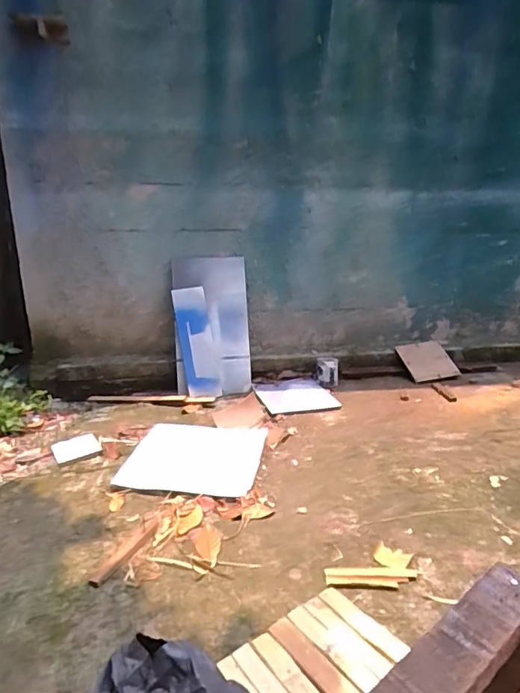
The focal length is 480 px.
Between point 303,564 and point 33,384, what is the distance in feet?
4.925

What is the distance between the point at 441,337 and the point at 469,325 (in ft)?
0.602

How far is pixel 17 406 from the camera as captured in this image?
1.939 m

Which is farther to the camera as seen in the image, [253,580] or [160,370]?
[160,370]

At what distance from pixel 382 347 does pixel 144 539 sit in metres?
1.624

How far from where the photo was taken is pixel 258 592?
1109 millimetres

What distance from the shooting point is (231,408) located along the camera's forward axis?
6.498ft

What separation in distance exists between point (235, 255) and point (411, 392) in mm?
1042

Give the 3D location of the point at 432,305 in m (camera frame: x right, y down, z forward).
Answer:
(0.918, -0.217, 2.548)

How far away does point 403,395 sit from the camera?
216.0cm

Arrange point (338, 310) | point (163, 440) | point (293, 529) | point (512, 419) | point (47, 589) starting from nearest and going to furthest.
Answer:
point (47, 589) < point (293, 529) < point (163, 440) < point (512, 419) < point (338, 310)

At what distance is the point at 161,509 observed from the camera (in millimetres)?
1379

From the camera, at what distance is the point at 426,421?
6.250ft

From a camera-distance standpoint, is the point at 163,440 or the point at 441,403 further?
the point at 441,403

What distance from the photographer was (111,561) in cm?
119.1

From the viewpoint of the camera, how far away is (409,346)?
2.498 m

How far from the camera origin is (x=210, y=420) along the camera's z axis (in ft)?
6.237

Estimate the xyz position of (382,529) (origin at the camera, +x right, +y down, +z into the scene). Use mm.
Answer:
(339, 504, 1318)

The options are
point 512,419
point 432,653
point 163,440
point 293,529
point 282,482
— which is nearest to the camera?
point 432,653

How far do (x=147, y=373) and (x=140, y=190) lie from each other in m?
0.816

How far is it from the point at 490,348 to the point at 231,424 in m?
1.499

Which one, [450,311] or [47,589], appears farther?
[450,311]

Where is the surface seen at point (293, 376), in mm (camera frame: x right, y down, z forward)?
(161, 147, 2319)
